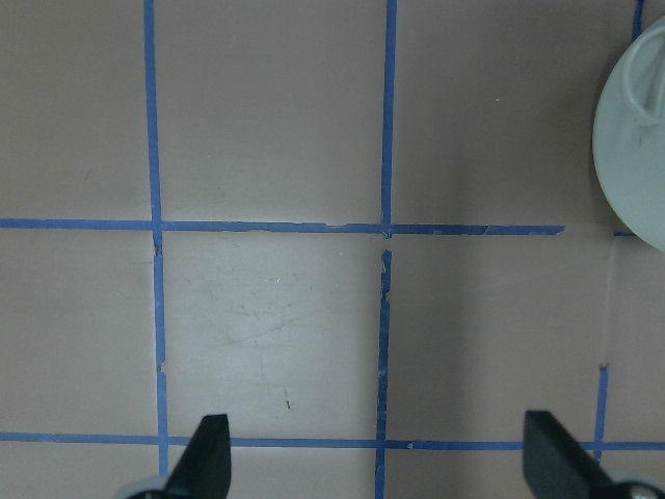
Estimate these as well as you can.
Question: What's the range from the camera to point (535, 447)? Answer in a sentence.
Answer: Point (535, 447) is at a depth of 5.4 in.

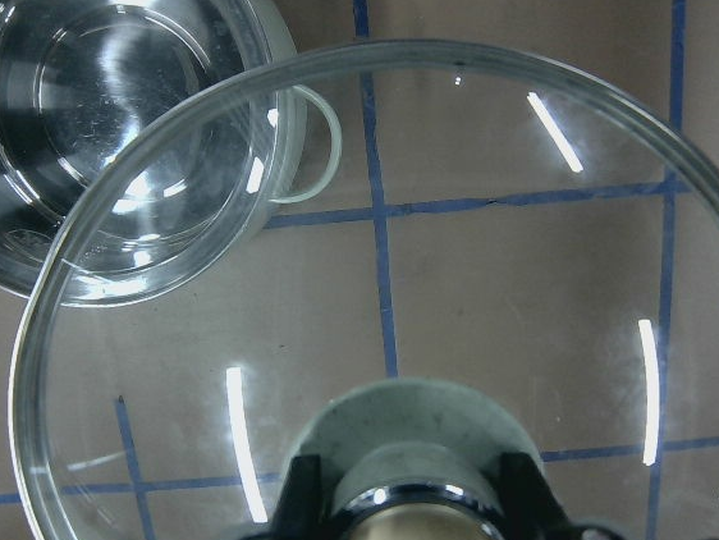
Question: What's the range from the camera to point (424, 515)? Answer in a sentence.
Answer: Point (424, 515) is at a depth of 5.0 in.

